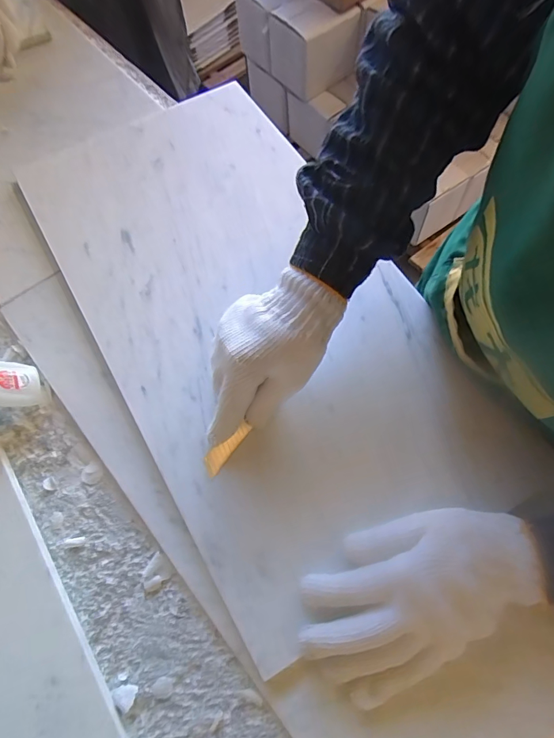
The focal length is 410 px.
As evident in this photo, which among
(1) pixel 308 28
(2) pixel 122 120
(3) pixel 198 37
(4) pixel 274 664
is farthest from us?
(3) pixel 198 37

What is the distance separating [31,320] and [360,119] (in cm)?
36.3

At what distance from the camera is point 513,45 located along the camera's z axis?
24.8 cm

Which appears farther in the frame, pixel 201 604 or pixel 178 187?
pixel 178 187

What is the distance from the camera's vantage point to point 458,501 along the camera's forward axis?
321mm

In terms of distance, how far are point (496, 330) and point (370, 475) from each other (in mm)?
157

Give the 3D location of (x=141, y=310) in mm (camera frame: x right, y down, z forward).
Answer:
(-136, -56, 431)

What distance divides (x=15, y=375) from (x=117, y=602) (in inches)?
9.02

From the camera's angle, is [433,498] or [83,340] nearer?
[433,498]

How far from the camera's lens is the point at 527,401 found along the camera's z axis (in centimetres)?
26.7

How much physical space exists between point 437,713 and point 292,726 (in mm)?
107

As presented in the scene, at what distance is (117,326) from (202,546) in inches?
9.18

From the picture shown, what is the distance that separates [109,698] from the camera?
0.30 m

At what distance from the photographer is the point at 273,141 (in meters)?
0.52

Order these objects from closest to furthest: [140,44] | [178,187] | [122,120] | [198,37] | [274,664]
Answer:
[274,664] < [178,187] < [122,120] < [140,44] < [198,37]

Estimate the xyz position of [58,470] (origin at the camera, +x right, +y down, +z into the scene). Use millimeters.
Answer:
(-200, 97, 379)

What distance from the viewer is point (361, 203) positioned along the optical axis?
0.973 feet

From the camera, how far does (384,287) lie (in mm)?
403

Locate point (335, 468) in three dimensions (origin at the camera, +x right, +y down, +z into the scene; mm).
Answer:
(53, 92, 353)

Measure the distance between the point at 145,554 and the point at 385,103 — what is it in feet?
1.27

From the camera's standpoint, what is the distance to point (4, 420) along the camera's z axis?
1.334ft

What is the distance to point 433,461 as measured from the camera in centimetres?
34.5

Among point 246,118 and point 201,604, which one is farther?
point 246,118
